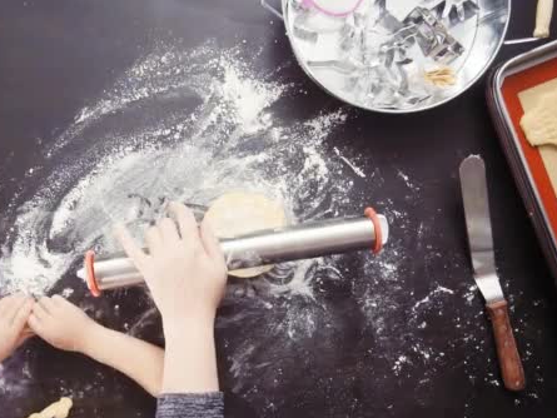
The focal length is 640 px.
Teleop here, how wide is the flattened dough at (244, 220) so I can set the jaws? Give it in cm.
roughly 12.2 cm
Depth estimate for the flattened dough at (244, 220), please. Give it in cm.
roughly 89.5 cm
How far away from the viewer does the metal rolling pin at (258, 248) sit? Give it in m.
roughly 0.817 m
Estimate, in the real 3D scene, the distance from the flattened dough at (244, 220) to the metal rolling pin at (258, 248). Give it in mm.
roughly 86 mm
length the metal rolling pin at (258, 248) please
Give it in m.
roughly 0.403 m
